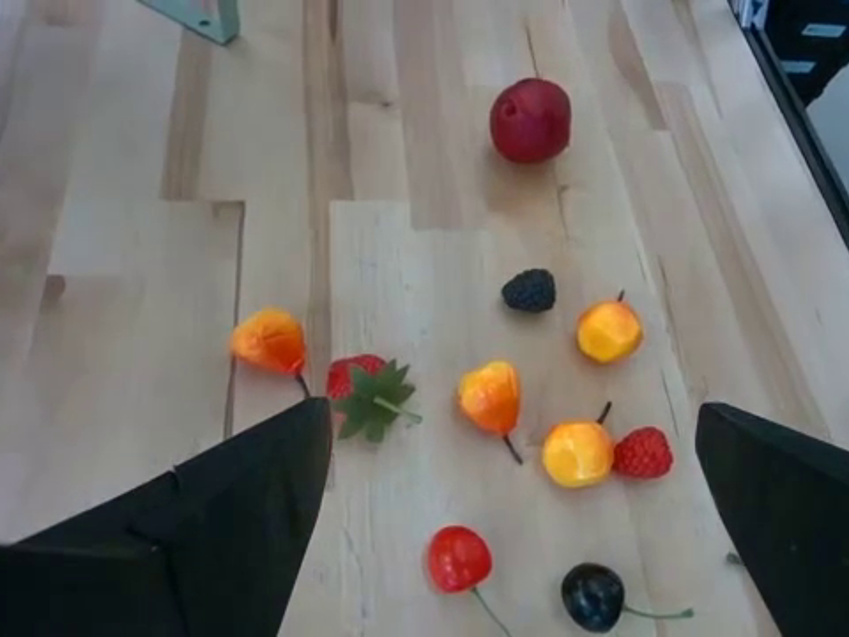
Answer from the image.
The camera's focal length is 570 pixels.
the blackberry distance from lens	11 inches
sideways alignment to the red apple	right: 1 inch
sideways and up-down end effector shift to the strawberry seen at (x=642, y=453)	right: 3 inches / down: 3 inches
required vertical gripper shift to the red cherry seen at (x=457, y=547), wrist frame	down: 4 inches
the blackberry left-right relation to gripper	right
the red cherry seen at (x=457, y=547) left-right relation to gripper	left
